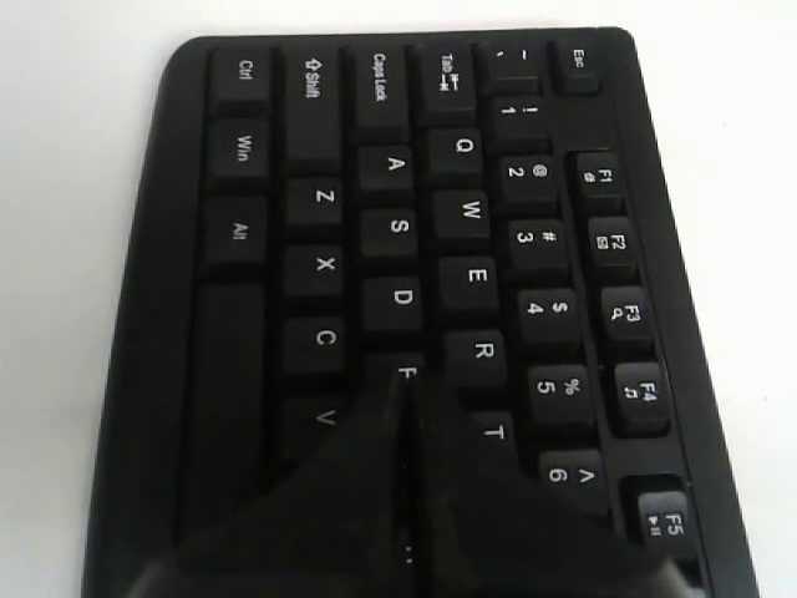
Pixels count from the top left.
Should the TCP slide left or right to align with the keyboard at pixel (268,150)?
(A) left (B) right
-> (A) left
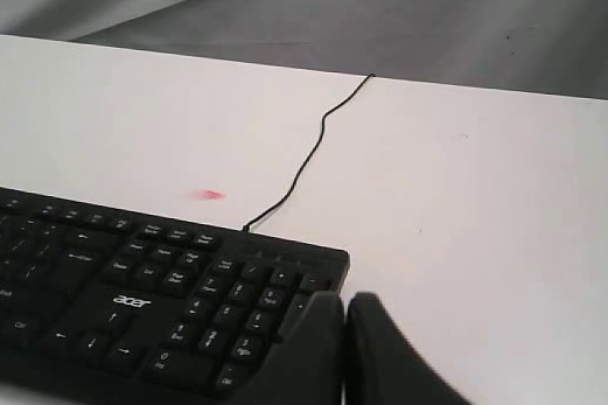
Should the TCP slide left or right to align with the keyboard at pixel (141,290)?
(A) right (B) left
-> (B) left
